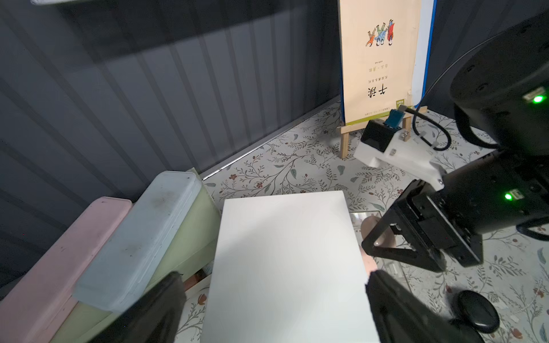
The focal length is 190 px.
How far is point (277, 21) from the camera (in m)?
0.44
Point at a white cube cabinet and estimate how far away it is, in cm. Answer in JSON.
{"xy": [284, 261], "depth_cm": 21.2}
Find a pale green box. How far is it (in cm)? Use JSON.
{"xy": [190, 237], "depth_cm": 29.6}
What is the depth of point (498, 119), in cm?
12.2
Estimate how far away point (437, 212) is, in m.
0.17
